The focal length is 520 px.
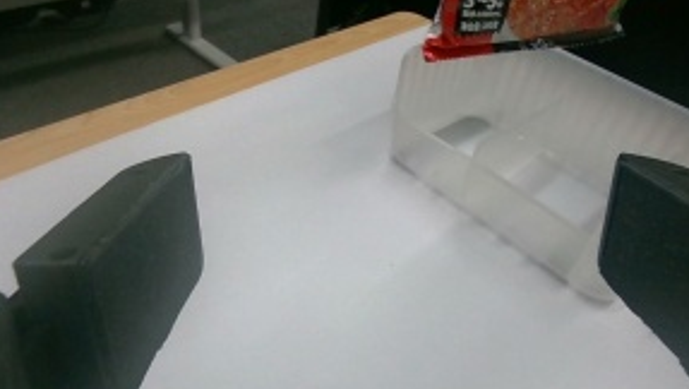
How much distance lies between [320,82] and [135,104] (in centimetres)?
17.8

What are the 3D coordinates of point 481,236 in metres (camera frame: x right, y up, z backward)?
(0.103, -0.032, -0.387)

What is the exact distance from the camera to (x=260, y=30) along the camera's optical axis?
83.44 inches

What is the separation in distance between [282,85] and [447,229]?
0.780 feet

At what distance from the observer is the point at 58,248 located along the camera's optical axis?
0.224 feet

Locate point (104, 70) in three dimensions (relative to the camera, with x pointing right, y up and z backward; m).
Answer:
(-0.804, 0.415, -1.785)

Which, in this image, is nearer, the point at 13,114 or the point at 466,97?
the point at 466,97

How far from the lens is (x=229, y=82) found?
21.50 inches

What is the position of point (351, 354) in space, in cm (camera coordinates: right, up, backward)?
(0.4, -9.3, -30.2)

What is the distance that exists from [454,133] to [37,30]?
1.985 metres

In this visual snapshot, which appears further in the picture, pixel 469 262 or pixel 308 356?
pixel 469 262

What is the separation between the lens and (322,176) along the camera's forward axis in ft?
1.387

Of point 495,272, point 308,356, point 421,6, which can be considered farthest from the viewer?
point 421,6

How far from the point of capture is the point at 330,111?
49.9cm

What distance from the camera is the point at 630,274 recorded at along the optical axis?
0.309ft

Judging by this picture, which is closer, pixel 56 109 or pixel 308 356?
pixel 308 356

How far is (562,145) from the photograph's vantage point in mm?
455

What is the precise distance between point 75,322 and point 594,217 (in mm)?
424

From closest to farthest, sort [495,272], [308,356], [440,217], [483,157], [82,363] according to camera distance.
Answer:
1. [82,363]
2. [308,356]
3. [495,272]
4. [440,217]
5. [483,157]

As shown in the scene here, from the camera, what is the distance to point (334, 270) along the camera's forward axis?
1.145 feet

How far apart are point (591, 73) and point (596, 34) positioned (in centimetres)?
6.8

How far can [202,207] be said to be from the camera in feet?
1.255

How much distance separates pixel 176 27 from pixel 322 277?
1.894 meters
